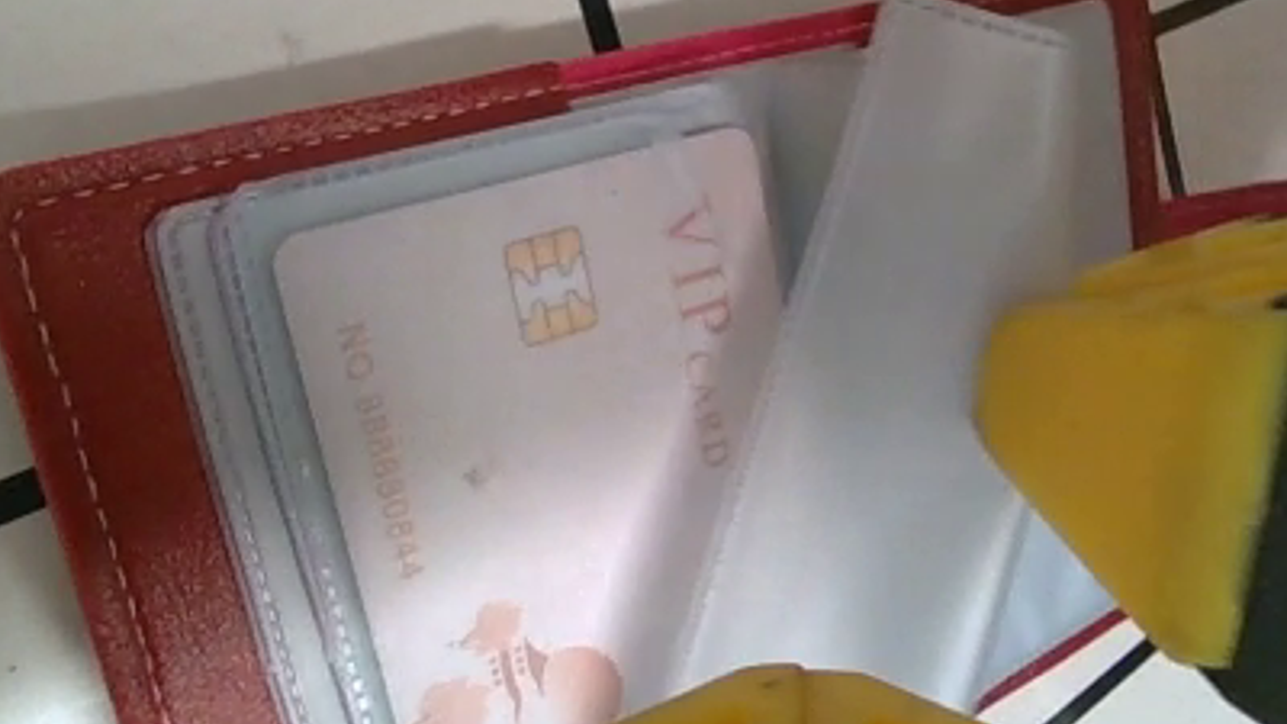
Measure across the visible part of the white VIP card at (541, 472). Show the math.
Physical size: about 4.6 cm
Opposite edges: (339, 523), (748, 421)
Size in pixels = sqrt((748 - 339)^2 + (523 - 421)^2) = 422 px
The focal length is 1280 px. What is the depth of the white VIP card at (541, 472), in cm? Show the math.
Depth = focal length * physical size / size in pixels = 1280 * 4.6 / 422 = 14.0 cm
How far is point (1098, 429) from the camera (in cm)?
12.1
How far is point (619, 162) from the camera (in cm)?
13.8
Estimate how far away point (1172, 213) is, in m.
0.206
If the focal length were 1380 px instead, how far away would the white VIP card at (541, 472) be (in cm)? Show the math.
Depth = focal length * physical size / size in pixels = 1380 * 4.6 / 422 = 15.0 cm
